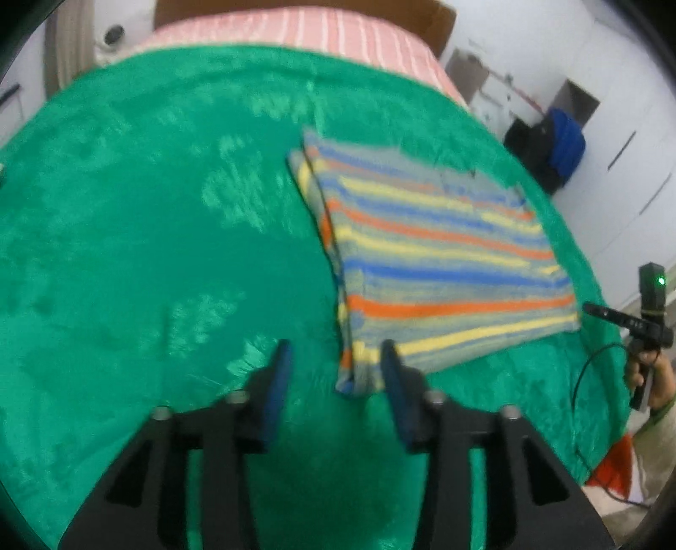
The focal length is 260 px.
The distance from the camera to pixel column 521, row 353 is 0.202 metres.
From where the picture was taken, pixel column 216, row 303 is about 0.153 metres away.
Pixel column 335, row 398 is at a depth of 0.143 metres.
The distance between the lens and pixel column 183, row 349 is 0.132 metres.
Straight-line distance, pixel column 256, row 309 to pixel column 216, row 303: 0.026 metres.
